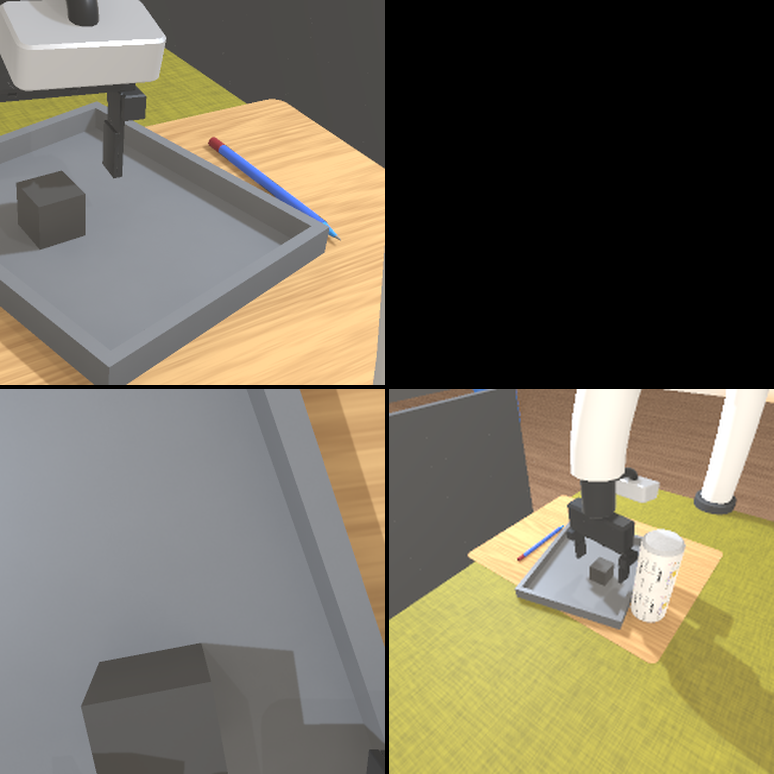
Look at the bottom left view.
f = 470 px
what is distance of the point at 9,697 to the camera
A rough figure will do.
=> It's roughly 14 centimeters from the lens.
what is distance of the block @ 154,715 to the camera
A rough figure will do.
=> It's roughly 11 centimeters from the lens.
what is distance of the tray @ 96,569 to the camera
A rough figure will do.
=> It's roughly 13 centimeters from the lens.
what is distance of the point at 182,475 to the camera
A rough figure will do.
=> It's roughly 13 centimeters from the lens.
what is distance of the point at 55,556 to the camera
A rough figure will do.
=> It's roughly 13 centimeters from the lens.
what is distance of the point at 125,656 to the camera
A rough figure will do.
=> It's roughly 14 centimeters from the lens.
